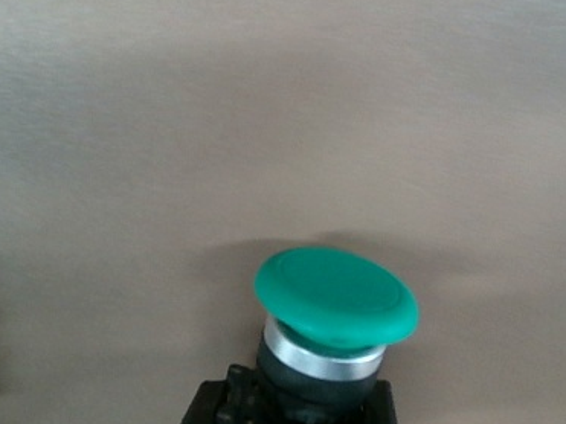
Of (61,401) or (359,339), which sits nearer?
(359,339)

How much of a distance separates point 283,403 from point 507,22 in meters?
0.107

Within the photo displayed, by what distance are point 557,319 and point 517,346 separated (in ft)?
0.045

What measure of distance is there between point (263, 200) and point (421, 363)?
0.219 ft

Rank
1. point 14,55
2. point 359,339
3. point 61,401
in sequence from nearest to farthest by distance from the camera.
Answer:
point 359,339
point 14,55
point 61,401

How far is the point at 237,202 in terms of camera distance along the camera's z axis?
0.520ft

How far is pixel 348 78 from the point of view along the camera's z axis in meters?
0.148

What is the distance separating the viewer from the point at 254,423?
138mm

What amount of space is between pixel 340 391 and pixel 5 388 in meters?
0.104

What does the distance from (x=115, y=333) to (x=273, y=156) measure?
0.224ft

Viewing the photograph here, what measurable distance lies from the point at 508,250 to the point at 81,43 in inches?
4.88

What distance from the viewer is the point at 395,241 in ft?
0.524

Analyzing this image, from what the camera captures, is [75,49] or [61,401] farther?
[61,401]

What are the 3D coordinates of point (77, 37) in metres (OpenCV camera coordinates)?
(-0.050, -0.043, 0.148)

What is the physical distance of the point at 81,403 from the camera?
179mm

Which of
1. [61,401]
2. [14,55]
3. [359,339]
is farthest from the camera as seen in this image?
[61,401]

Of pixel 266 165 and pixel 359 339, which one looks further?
pixel 266 165

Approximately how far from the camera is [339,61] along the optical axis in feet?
0.480

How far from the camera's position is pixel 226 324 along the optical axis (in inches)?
6.67

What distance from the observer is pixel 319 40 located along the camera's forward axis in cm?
14.5

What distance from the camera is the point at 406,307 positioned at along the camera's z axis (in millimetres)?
137

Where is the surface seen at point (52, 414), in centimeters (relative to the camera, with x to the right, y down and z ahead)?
(-6.7, 5.9, 18.1)

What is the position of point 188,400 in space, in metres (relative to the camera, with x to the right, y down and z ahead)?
(-0.027, 0.055, 0.177)
